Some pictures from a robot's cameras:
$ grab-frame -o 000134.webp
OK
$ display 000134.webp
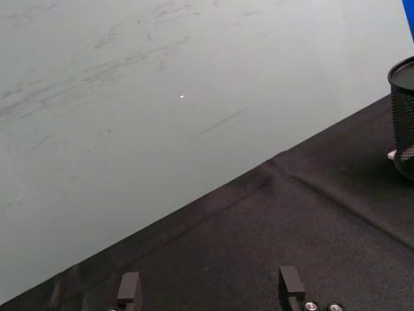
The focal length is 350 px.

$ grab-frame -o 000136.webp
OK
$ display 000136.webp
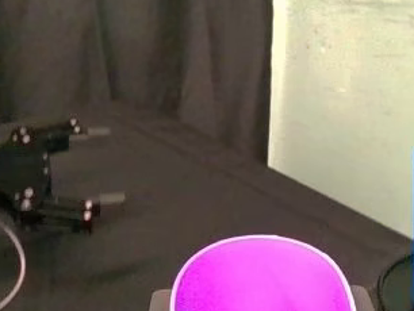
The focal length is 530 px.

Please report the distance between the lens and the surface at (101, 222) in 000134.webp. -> Maybe 731mm.
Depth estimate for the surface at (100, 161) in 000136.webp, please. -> Roughly 693mm.
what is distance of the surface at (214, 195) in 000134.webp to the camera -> It's 439mm away.
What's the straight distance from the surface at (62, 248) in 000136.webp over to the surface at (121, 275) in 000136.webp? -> Just about 76mm.
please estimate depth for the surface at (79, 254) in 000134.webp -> About 736mm.
